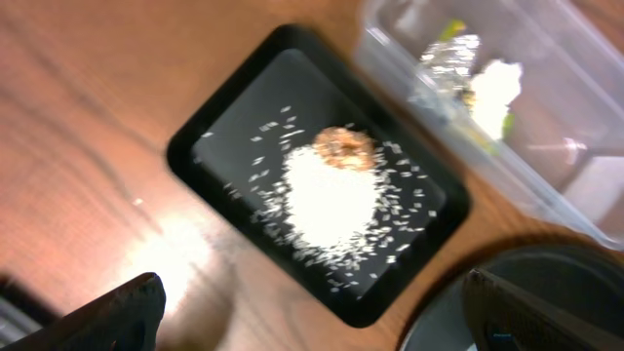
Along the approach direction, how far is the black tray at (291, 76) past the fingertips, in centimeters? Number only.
27.7
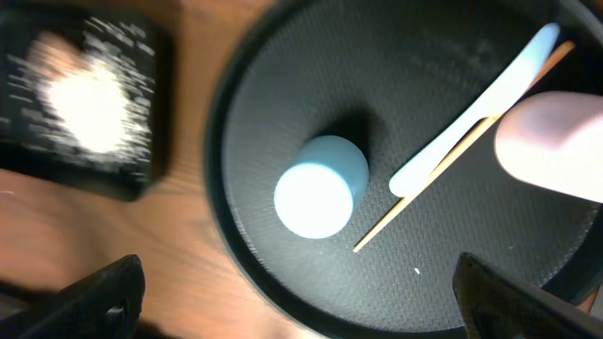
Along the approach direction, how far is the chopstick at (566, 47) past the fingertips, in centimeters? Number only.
17.2
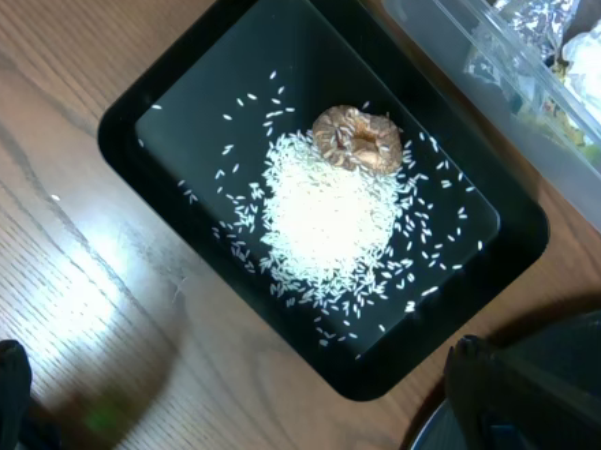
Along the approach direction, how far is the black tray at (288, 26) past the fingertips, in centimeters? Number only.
26.5
